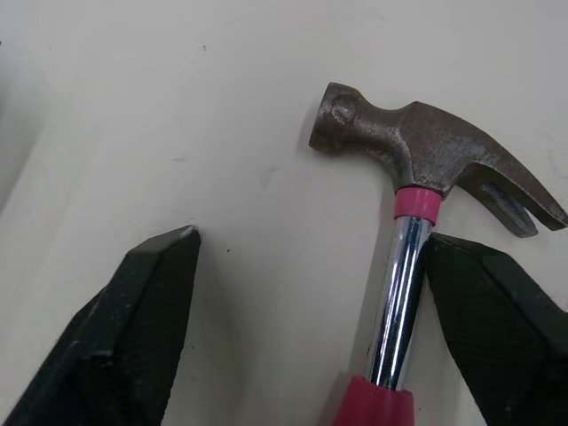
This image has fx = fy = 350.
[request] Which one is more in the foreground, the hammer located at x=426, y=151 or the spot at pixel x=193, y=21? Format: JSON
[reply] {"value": "hammer located at x=426, y=151"}
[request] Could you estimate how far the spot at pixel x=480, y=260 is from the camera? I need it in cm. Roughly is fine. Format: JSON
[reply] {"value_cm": 7}
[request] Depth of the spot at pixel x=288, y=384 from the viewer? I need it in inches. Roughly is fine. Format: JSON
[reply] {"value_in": 4}
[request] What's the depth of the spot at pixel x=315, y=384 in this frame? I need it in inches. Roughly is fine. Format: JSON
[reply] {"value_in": 4}
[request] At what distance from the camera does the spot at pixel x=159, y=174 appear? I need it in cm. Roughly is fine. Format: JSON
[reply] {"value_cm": 10}
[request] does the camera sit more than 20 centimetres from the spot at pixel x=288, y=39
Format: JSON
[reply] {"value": false}
